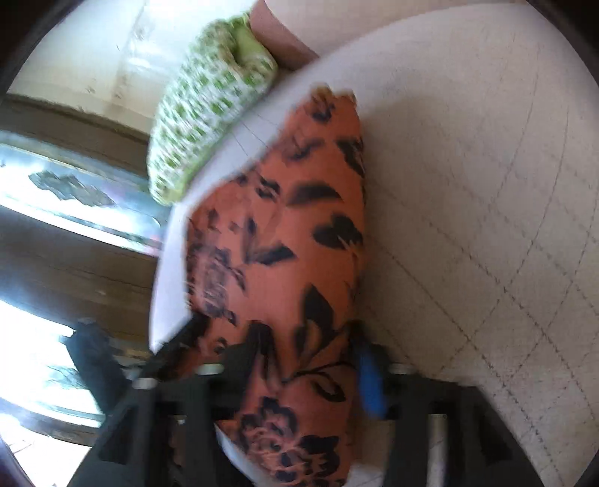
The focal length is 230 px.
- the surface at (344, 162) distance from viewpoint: 138 mm
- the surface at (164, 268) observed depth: 577 mm
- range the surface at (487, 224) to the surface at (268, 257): 142 mm
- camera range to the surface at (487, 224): 106 mm
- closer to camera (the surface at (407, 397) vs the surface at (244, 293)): the surface at (407, 397)
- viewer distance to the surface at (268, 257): 146 mm
